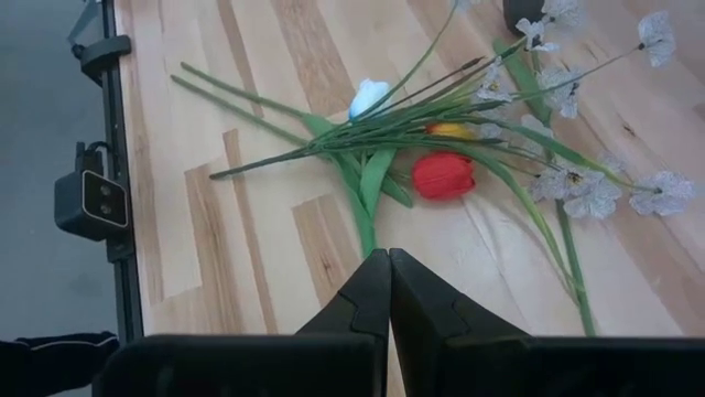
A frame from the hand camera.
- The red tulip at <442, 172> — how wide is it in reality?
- 44 millimetres.
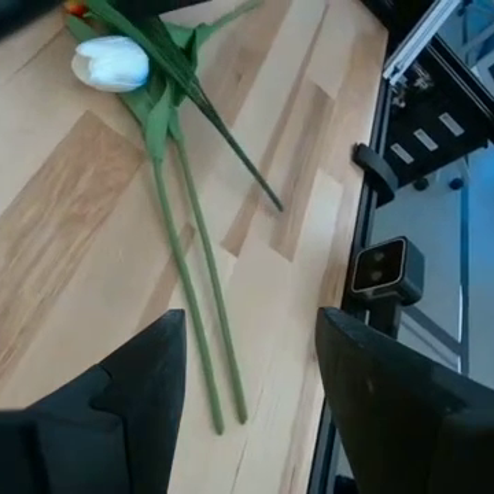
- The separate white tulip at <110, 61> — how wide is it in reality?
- 31 millimetres.
